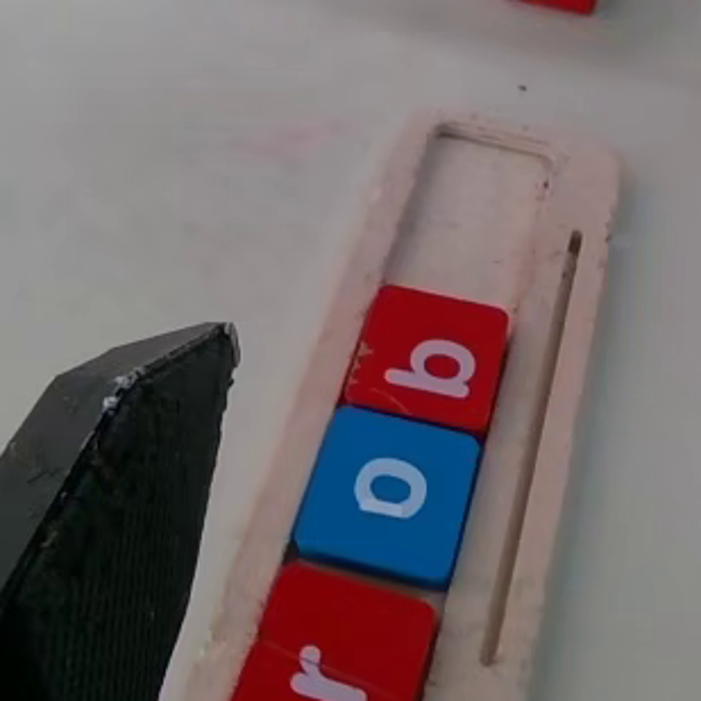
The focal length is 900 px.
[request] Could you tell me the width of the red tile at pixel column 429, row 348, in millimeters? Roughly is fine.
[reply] around 31 mm
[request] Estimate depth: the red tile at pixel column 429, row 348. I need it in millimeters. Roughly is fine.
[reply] around 194 mm
